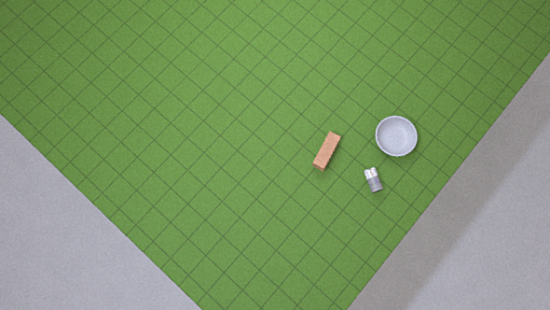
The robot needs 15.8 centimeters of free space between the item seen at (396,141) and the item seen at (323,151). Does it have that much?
Nope
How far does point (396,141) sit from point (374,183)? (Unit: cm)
11.6 centimeters
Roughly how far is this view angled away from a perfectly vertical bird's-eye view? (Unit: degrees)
13°
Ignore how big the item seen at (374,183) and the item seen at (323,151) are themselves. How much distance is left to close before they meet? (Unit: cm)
7.8 centimeters
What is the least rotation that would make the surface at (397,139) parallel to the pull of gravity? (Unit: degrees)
90°
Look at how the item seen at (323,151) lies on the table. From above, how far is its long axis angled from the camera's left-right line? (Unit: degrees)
61°
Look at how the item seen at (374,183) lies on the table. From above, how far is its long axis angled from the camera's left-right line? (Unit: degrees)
72°
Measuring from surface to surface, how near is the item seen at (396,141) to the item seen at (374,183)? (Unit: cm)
3.9 centimeters
